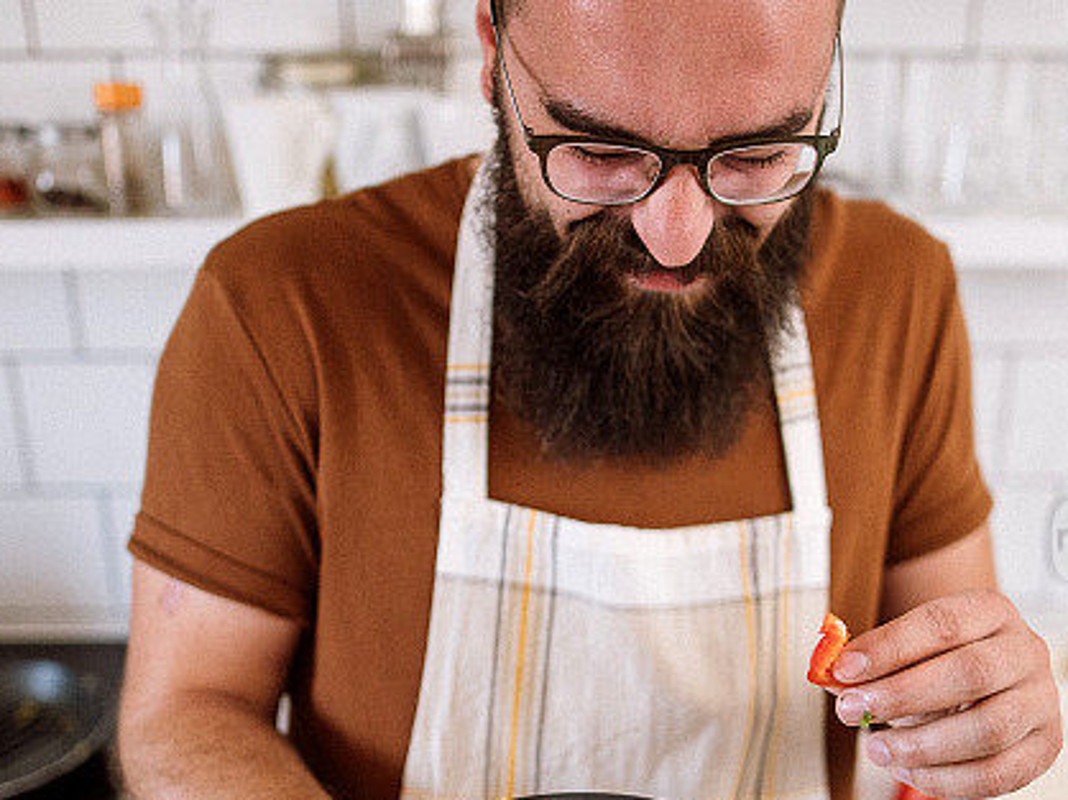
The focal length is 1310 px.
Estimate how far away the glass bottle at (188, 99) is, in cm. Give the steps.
Endpoints: (177, 7), (201, 216)
Real size: about 24.0 cm
Size in pixels = sqrt((201 - 177)^2 + (216 - 7)^2) = 210 px
Distance = focal length * real size / size in pixels = 1310 * 24.0 / 210 = 149.7 cm
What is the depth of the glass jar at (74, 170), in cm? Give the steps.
Endpoints: (69, 124), (69, 214)
Real size: about 9.8 cm
Size in pixels = 214 - 124 = 90 px
Distance = focal length * real size / size in pixels = 1310 * 9.8 / 90 = 142.6 cm
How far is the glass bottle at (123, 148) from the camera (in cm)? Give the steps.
Endpoints: (116, 78), (133, 216)
Real size: about 15.2 cm
Size in pixels = sqrt((133 - 116)^2 + (216 - 78)^2) = 139 px
Distance = focal length * real size / size in pixels = 1310 * 15.2 / 139 = 143.3 cm
